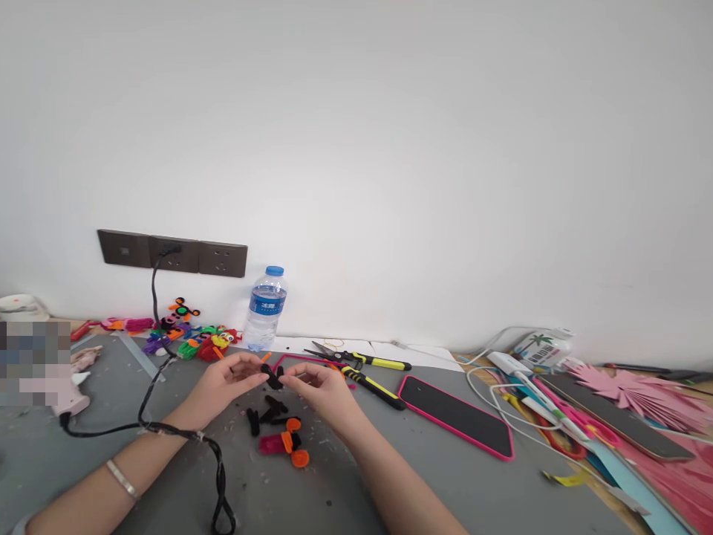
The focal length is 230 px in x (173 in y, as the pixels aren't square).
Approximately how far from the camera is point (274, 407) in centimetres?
31.7

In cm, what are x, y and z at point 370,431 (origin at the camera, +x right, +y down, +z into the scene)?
(1.2, 24.3, 27.5)

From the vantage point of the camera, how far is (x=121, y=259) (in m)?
0.30

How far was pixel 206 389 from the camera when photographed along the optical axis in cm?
25.1

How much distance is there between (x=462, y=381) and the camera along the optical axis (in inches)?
20.75

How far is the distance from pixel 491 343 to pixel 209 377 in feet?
2.03

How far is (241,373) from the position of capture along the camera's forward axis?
0.32 metres

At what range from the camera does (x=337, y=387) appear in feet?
0.98

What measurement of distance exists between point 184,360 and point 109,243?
0.30m

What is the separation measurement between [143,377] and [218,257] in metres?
0.29

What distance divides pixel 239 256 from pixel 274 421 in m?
0.33

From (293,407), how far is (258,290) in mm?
239

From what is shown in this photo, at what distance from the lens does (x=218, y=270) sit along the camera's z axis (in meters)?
0.37

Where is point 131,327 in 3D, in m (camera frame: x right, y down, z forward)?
(-0.427, 0.156, 0.338)

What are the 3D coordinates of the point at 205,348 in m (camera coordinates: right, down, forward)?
(-0.260, 0.191, 0.347)

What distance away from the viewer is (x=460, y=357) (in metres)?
0.62

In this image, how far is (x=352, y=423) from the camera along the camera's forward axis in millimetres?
270
